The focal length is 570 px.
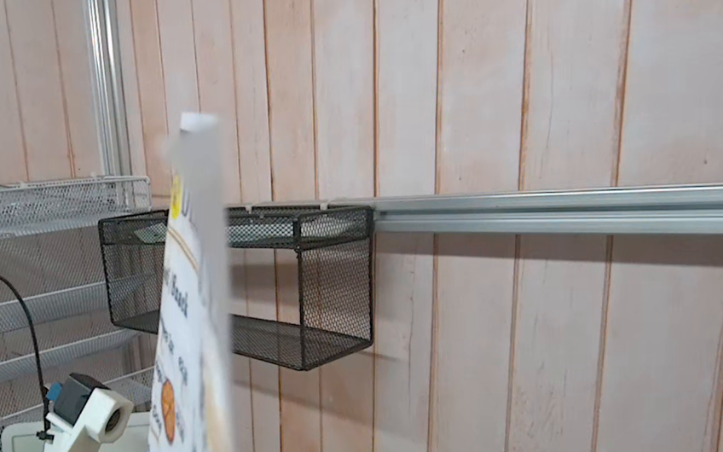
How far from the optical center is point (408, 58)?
2.004ft

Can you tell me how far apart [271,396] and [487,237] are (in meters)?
0.34

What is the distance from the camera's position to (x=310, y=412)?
0.71 meters

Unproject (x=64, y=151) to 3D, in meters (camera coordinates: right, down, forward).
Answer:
(-0.427, -0.107, 0.773)

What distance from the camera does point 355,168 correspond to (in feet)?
2.11

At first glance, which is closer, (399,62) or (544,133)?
(544,133)

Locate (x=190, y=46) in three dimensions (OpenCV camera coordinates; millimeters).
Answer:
(-226, -218, 755)

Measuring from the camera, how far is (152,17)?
78.9 cm

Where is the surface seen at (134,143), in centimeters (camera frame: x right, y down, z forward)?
(-33.8, -11.9, 82.4)

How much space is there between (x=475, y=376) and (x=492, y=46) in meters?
0.28

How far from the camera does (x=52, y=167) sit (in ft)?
2.48

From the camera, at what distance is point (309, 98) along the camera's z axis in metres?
0.67

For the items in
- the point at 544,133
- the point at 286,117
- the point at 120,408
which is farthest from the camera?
the point at 286,117

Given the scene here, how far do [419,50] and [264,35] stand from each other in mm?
194

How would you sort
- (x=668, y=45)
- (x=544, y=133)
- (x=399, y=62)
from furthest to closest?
(x=399, y=62), (x=544, y=133), (x=668, y=45)

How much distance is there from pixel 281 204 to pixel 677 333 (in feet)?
1.21

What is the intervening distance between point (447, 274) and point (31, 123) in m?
0.58

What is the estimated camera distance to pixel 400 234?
2.096 ft

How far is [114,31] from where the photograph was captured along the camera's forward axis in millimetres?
816

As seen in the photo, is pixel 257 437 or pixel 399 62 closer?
pixel 399 62

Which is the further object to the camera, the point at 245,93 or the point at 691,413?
the point at 245,93

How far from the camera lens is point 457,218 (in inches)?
22.28

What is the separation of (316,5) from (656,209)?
371 millimetres
